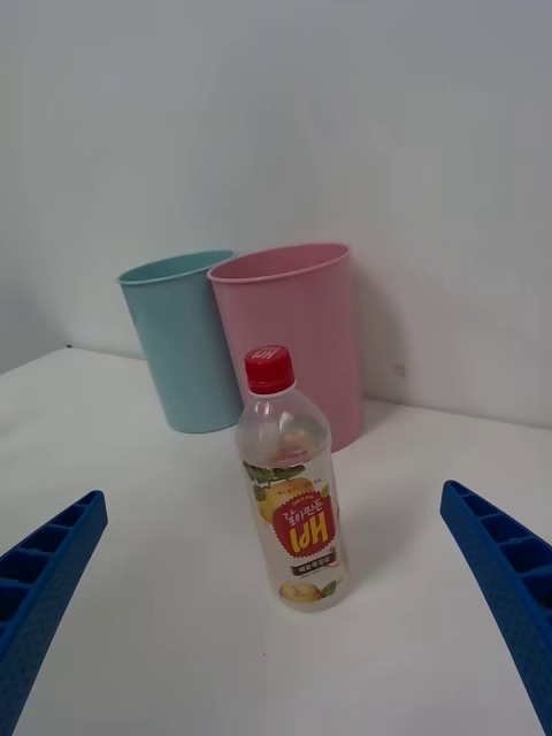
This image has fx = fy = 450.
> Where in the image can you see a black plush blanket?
I can't see the black plush blanket here.
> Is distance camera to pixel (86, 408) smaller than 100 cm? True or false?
True.
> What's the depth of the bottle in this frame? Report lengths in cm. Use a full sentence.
The bottle sits 30.3 cm from the camera.
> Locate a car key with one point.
I don't see the car key anywhere in the frame.
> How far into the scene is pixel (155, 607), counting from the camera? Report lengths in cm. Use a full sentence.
The range from the camera to pixel (155, 607) is 38.2 cm.
